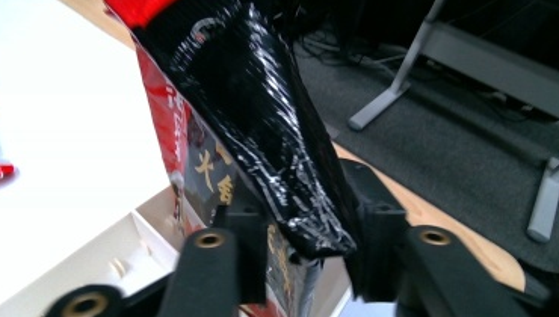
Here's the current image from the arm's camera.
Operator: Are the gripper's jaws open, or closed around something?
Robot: Closed around a packet
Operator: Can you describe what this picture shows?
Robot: A black gripper holds a shiny black and red packet with gold writing above a white box, with a wooden-edged table and a dark carpeted floor behind it.
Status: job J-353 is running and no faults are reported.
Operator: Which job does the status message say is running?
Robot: The job running is J-353.
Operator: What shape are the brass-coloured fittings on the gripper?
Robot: Round, like rings
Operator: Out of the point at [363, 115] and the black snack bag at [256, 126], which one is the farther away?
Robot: The point at [363, 115].
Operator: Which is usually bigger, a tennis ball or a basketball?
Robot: A basketball
